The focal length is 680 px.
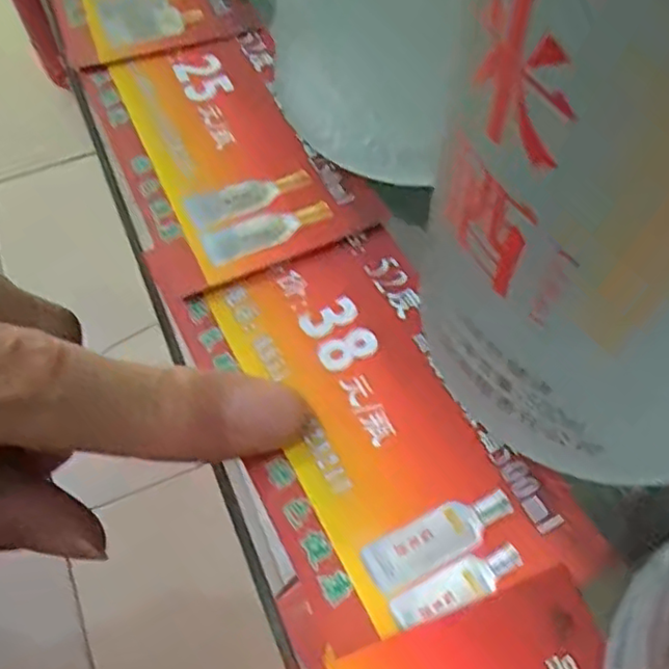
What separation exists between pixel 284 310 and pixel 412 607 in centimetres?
6.3

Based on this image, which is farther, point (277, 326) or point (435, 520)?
point (277, 326)

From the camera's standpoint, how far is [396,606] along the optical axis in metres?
0.113

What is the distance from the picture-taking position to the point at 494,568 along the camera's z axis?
0.379 ft

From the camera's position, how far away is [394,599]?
0.113 meters

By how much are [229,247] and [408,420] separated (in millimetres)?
54

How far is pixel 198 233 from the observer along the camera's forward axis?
149mm

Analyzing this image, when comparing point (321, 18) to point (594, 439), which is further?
point (321, 18)

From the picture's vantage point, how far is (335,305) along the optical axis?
0.467ft

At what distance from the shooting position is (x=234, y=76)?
17.9 centimetres

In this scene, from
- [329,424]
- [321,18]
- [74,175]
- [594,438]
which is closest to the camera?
[594,438]

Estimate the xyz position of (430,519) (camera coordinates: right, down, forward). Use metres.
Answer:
(0.017, 0.033, 0.120)

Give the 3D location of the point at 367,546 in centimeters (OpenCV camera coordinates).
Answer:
(0.6, 3.7, 11.7)

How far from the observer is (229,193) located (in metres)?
0.157

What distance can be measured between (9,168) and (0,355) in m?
0.125

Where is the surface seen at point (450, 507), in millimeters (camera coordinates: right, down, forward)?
(21, 31, 120)

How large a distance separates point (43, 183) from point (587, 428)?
0.682 ft

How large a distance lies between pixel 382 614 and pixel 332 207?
86mm

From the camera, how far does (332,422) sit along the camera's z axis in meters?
0.129

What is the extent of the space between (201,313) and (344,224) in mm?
37

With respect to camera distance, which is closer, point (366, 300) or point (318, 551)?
point (318, 551)

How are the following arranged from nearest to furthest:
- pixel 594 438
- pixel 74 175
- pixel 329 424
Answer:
1. pixel 594 438
2. pixel 329 424
3. pixel 74 175

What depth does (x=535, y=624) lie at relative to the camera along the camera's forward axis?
0.363 feet
